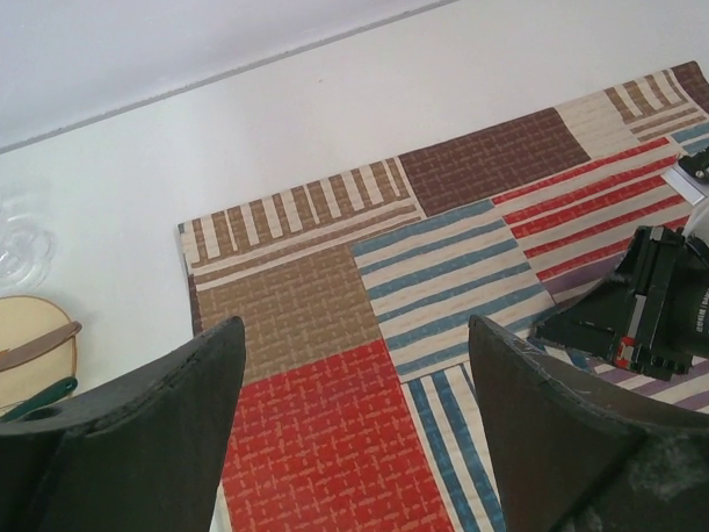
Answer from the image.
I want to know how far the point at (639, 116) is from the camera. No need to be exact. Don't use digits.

Forty-nine centimetres.

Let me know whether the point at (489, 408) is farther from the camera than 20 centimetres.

No.

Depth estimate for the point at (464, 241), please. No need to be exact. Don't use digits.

Forty-four centimetres.

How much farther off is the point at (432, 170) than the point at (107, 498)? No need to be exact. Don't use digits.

Forty-two centimetres.

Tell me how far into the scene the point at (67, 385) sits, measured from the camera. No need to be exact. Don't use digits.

Thirty-eight centimetres.

